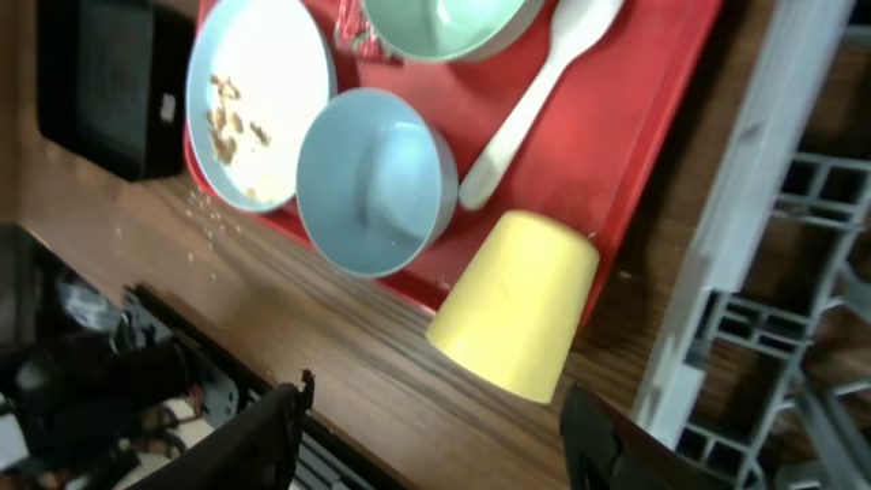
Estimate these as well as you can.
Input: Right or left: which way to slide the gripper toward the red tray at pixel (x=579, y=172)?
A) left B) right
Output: B)
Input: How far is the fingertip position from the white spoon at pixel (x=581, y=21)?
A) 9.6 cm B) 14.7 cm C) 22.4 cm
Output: C)
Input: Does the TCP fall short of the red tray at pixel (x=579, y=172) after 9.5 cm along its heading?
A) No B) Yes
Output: B)
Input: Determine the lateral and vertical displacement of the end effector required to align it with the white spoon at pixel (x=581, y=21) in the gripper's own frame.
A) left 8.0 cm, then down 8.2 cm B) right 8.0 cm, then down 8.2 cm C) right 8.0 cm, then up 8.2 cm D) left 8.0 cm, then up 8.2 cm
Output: C)
